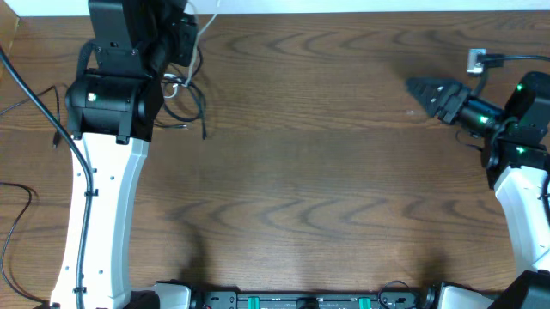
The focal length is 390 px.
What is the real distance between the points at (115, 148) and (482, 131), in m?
0.550
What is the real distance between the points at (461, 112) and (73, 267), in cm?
59.3
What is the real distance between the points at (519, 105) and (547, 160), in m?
0.087
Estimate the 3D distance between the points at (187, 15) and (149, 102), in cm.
18.0
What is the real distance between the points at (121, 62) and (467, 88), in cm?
50.8
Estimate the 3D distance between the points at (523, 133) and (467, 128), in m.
0.087
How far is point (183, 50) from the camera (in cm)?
54.6
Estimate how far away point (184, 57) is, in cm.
55.3
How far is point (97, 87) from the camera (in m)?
0.396
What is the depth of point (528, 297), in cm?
39.9
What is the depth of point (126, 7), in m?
0.389
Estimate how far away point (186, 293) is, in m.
0.677
